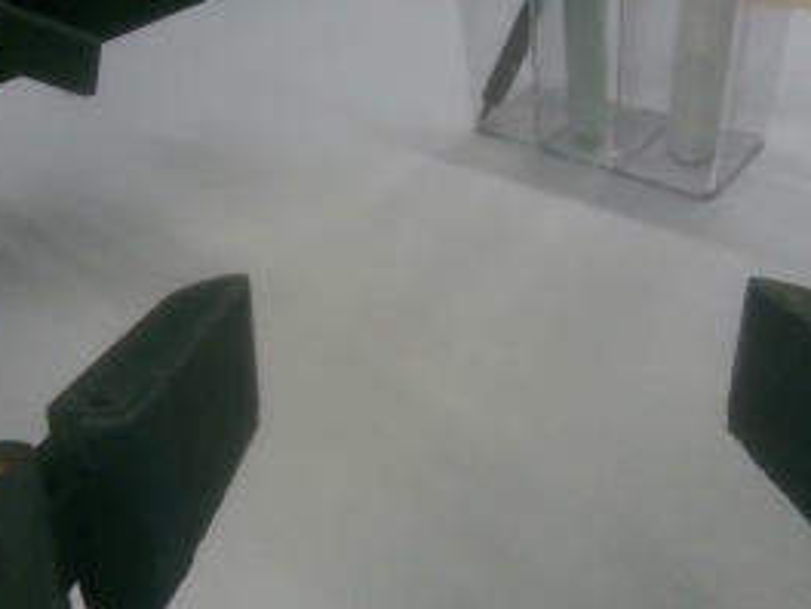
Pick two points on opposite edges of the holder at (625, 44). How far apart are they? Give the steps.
Real size ≈ 12.9 cm
Edges: (468, 47), (781, 47)
Apparent size = 781 - 468 = 313 px
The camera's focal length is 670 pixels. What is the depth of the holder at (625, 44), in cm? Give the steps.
Depth = focal length · real size / apparent size = 670 · 12.9 / 313 = 27.6 cm
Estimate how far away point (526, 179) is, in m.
0.300
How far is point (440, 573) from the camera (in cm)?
16.8
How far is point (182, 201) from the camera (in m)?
0.325
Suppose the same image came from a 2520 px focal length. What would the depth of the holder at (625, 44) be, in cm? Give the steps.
Depth = focal length · real size / apparent size = 2520 · 12.9 / 313 = 103.9 cm
